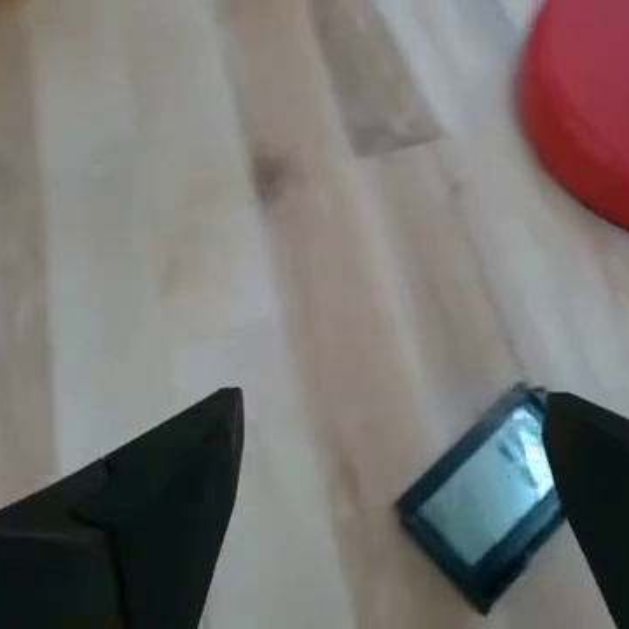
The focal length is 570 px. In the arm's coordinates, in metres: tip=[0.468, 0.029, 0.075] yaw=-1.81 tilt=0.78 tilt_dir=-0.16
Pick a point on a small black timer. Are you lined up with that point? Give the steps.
Small black timer: at (479, 514)
Going straight down, the gripper lands at: (395, 479)
Error right in the picture ≈ 0.025 m
Error up in the picture ≈ -0.013 m
Picture right, in the arm's axes = (cos(yaw), sin(yaw)) = (cos(-1.81), sin(-1.81)) = (-0.237, -0.972)
Picture up, in the arm's axes = (-sin(yaw), cos(yaw)) = (0.972, -0.237)
Move = error right * picture right + error up * picture up = 0.025 * (-0.237, -0.972) + (-0.013) * (0.972, -0.237) = (-0.019, -0.021) m
Target = tip + move = (0.468, 0.029) + (-0.019, -0.021) = (0.449, 0.008) m
Distance to move = sqrt((-0.019)^2 + (-0.021)^2) = 0.028 m
Lined up (within 0.02 m)? 0.028 >= 0.02, so no
